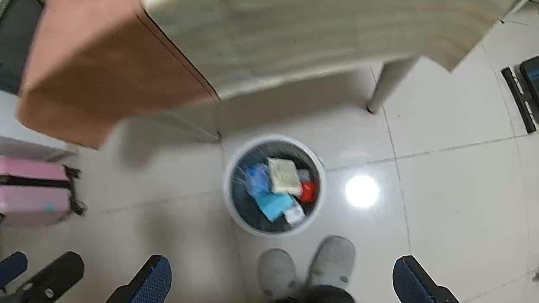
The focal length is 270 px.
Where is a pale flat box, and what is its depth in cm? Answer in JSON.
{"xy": [282, 174], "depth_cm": 69.5}
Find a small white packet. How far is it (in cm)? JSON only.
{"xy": [294, 215], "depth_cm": 67.0}
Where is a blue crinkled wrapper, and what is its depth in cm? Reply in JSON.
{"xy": [256, 179], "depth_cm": 72.8}
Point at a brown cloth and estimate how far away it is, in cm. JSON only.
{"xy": [102, 39], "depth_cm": 22.6}
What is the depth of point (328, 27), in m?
0.305
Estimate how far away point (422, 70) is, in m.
0.847
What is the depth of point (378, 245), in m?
0.840
